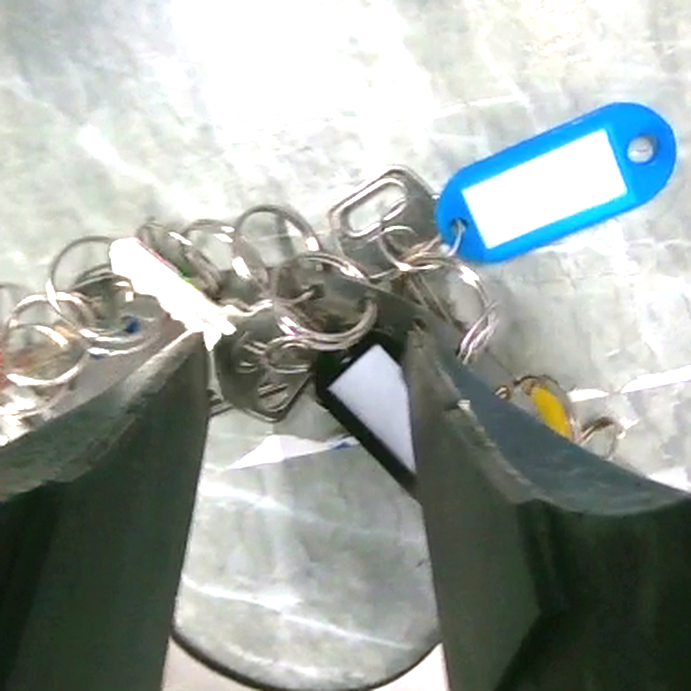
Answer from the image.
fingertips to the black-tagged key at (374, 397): 0.8 inches
